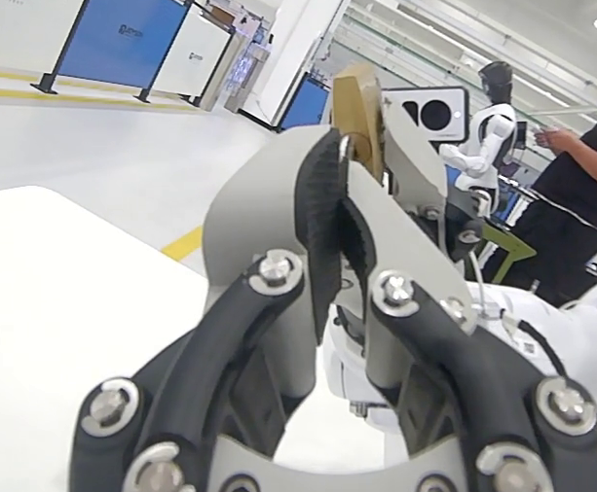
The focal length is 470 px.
> Camera distance of the point at (39, 11)? Use m.
3.2 m.
> If I'm looking through this camera, how far away is the point at (25, 278)? Use m.
0.5 m.
> 0.04 m — is the point at (215, 466) closer than that to the camera? Return a boolean.
False
> Find the difference in distance from the camera, the point at (558, 20) versus the point at (393, 315). Use m.
6.1 m.
> Estimate the camera's range to the point at (582, 22). Use m.
6.1 m.
